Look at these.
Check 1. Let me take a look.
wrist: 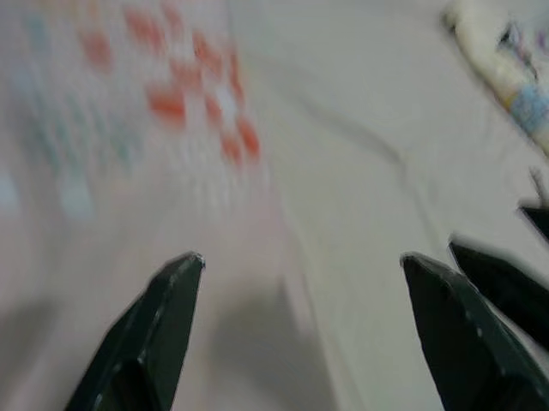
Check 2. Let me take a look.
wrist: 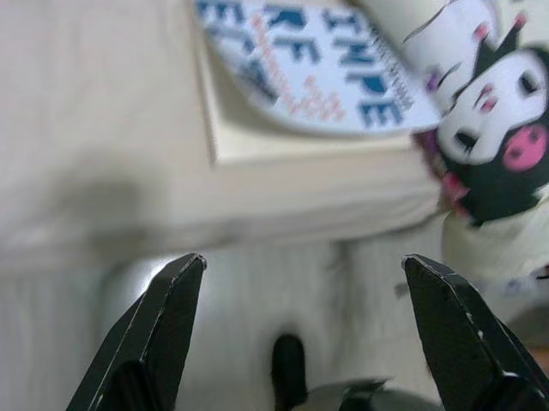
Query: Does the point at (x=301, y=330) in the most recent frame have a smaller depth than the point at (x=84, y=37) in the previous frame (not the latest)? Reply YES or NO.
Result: NO.
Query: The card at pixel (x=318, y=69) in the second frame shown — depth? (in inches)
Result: 12.3 inches.
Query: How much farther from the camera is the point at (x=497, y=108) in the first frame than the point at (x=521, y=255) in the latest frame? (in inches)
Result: 24.3 inches.
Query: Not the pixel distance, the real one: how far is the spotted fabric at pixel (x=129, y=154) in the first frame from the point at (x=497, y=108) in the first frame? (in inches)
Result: 43.2 inches.
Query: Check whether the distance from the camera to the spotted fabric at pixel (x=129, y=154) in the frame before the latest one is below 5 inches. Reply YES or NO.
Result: NO.
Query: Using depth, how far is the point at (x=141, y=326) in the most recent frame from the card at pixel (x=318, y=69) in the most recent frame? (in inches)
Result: 11.3 inches.
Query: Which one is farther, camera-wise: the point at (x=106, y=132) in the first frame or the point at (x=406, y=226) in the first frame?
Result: The point at (x=406, y=226) in the first frame.
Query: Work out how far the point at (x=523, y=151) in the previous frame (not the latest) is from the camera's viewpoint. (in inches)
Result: 37.8 inches.
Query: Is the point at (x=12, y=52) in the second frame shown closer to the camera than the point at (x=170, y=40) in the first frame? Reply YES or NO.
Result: YES.
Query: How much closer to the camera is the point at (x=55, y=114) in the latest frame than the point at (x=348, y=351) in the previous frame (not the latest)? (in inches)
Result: 6.7 inches.
